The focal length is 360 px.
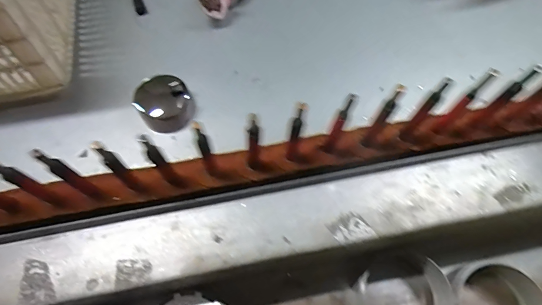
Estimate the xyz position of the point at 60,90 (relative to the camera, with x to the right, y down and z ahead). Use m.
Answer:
(-0.327, -0.096, 0.541)

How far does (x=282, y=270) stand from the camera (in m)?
0.598

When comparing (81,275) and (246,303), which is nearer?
(81,275)

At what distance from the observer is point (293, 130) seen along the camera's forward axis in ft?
1.317

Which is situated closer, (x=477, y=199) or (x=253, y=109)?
(x=477, y=199)

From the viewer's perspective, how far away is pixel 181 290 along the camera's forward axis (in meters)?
0.525

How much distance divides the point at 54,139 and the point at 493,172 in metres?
0.626

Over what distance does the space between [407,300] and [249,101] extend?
41.9cm

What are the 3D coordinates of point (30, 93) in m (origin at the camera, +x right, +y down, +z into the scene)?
(-0.364, -0.089, 0.525)

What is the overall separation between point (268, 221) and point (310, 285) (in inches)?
8.11

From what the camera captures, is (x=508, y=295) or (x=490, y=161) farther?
(x=508, y=295)

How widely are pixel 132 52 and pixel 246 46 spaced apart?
196mm

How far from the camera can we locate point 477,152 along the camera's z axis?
0.512 metres

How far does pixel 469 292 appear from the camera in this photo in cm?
61.6

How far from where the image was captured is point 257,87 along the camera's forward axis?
0.574 metres

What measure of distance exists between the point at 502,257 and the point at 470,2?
0.444 m

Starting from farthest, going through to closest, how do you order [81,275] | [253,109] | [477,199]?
[253,109] → [477,199] → [81,275]

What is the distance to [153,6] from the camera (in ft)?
2.051

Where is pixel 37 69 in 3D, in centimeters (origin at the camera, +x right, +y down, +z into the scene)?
(-33.3, -11.9, 49.5)

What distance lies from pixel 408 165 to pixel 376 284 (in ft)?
0.757

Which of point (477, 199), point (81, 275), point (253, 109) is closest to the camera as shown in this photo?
point (81, 275)

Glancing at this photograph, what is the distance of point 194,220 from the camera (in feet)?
1.532

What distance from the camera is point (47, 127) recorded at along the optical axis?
1.695ft
